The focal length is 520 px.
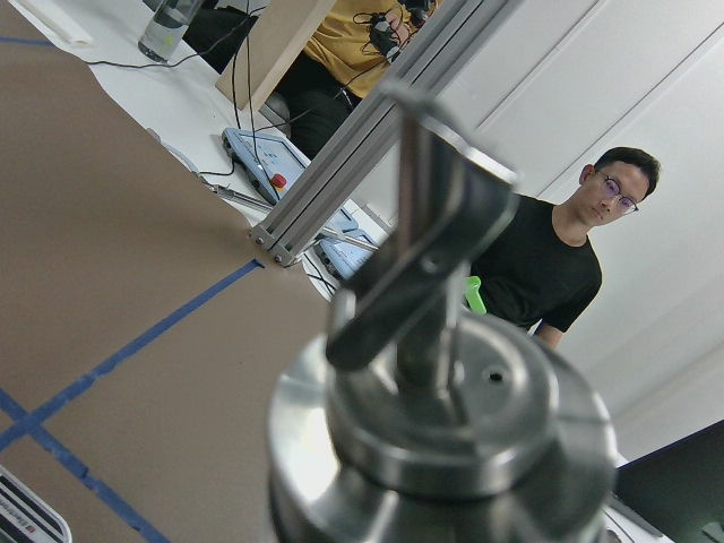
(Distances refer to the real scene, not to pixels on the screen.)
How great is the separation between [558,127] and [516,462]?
2446 millimetres

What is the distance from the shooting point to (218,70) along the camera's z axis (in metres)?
1.40

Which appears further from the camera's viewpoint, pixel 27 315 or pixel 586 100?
pixel 586 100

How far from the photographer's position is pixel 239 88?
1.28m

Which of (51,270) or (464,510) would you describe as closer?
(464,510)

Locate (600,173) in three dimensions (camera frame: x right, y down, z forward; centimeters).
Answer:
(71.2, -28.9, 157.4)

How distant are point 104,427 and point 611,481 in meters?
0.34

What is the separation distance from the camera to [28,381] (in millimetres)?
355

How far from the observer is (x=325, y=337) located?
0.475 ft

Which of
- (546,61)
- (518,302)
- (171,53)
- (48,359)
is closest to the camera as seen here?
(48,359)

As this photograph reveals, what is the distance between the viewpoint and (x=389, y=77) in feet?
1.89

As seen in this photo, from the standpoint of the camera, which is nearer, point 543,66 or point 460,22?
point 460,22

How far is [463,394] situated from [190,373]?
1.188ft

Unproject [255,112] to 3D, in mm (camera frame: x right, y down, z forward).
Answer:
(-275, -399, 1329)

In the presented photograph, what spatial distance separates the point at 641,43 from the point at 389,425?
251.4 centimetres

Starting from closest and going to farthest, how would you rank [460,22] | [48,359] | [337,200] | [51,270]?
[48,359], [51,270], [460,22], [337,200]

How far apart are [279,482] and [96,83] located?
71.6 centimetres

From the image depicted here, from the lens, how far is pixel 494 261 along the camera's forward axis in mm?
1688

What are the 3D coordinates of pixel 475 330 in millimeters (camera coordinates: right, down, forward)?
(36, 20, 169)

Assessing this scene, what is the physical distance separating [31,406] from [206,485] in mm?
133

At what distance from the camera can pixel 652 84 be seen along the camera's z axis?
2186mm

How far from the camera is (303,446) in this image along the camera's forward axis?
0.484ft

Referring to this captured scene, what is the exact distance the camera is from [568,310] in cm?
172.7
